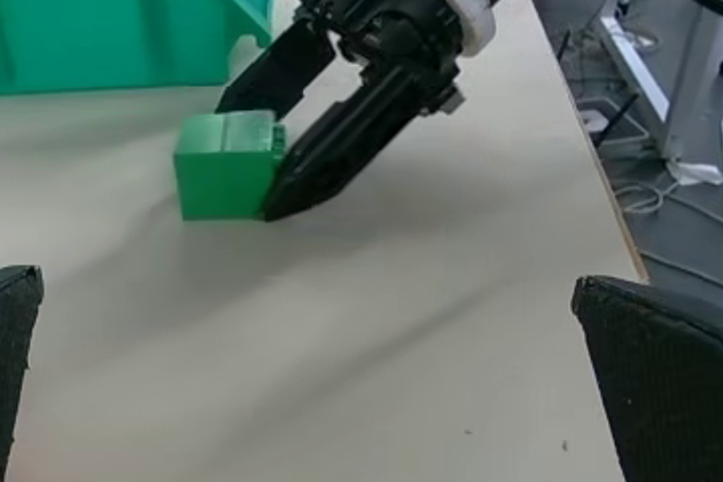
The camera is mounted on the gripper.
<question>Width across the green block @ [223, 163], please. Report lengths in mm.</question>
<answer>40 mm, roughly.</answer>
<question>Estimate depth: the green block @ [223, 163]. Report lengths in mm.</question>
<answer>About 307 mm from the camera.</answer>
